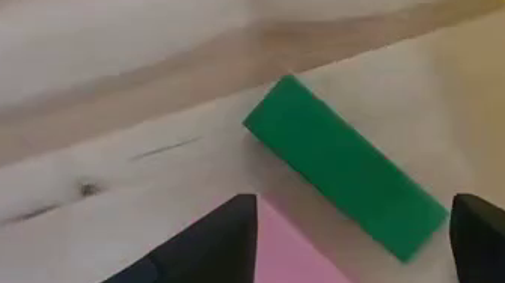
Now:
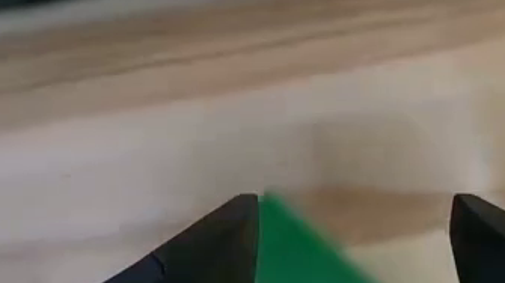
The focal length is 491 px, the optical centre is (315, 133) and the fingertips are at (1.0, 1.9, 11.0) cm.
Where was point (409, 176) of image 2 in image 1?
[339, 5]
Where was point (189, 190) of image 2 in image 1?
[148, 42]
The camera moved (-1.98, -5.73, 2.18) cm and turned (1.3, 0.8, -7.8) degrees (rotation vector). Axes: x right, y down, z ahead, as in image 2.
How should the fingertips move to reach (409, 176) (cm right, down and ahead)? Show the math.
In image 1: (339, 5)
Lens distortion: small
With the camera's turn undone = (339, 5) rotated by (-1.3, -0.8, 7.8) degrees = (348, 21)
Disparity in y = 21 − 176 = -155 px
Pixels from centre = 21 − 133 = -112 px
Depth = (focal length × move down − pixels from centre × move ahead) ÷ disparity = (491 × (-5.73) − (-112) × 2.18) ÷ (-155) = (-2813.43 − (-244.16)) ÷ (-155) = -2569.27 ÷ (-155) = 16.6 cm
Right of the camera = (x − centre x) × depth ÷ focal length = (409 − 315) × 16.6 ÷ 491 = 3.2 cm
Down from the camera = (y − centre y) × depth ÷ focal length = (176 − 133) × 16.6 ÷ 491 = 1.5 cm
Offset = (right, down, depth) − fingertips = (3.2, 1.5, 16.6) − (1.0, 1.9, 11.0) = (2.2, -0.4, 5.6) cm
Between the fingers? no
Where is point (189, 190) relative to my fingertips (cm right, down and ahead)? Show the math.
In image 1: (148, 42)
Lens distortion: small
With the camera's turn undone = (148, 42) rotated by (-1.3, -0.8, 7.8) degrees = (154, 31)
Disparity in y = 31 − 190 = -159 px
Pixels from centre = 31 − 133 = -102 px
Depth = (focal length × move down − pixels from centre × move ahead) ÷ disparity = (491 × (-5.73) − (-102) × 2.18) ÷ (-159) = (-2813.43 − (-222.36)) ÷ (-159) = -2591.07 ÷ (-159) = 16.3 cm
Right of the camera = (x − centre x) × depth ÷ focal length = (189 − 315) × 16.3 ÷ 491 = -4.2 cm
Down from the camera = (y − centre y) × depth ÷ focal length = (190 − 133) × 16.3 ÷ 491 = 1.9 cm
Offset = (right, down, depth) − fingertips = (-4.2, 1.9, 16.3) − (1.0, 1.9, 11.0) = (-5.2, 0.0, 5.3) cm
Between the fingers? no
